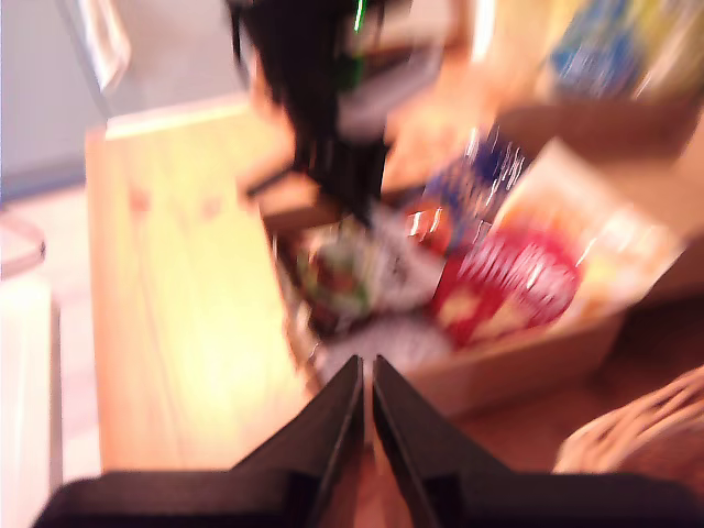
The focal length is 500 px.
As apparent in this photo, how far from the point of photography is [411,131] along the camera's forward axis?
64.9 centimetres

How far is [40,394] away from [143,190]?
0.929 ft

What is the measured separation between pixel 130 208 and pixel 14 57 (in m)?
1.22

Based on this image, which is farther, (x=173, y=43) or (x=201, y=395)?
(x=173, y=43)

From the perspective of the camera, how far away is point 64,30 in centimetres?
140.1

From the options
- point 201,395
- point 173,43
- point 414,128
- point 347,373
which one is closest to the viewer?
point 347,373

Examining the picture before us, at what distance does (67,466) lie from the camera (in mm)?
324

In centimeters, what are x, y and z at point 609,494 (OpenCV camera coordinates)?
(2.7, 2.5, 5.4)

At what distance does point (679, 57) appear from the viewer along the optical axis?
0.50m

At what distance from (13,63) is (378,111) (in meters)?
1.56

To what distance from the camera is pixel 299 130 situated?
323 mm

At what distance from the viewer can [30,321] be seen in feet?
1.35

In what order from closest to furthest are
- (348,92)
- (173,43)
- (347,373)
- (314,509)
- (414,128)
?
(314,509) < (347,373) < (348,92) < (414,128) < (173,43)

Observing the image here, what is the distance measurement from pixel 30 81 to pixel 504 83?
4.541ft

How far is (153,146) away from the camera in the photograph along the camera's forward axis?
2.160 ft

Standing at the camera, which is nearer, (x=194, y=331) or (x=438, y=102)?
(x=194, y=331)

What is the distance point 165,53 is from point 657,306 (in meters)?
1.66

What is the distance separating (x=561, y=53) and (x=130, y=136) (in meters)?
0.57

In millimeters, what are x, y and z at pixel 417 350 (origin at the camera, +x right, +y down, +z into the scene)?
(43, 62, 370)

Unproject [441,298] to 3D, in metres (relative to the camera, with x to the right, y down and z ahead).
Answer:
(0.061, 0.023, 0.367)

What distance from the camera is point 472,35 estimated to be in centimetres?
82.0

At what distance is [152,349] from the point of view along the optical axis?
0.40 meters
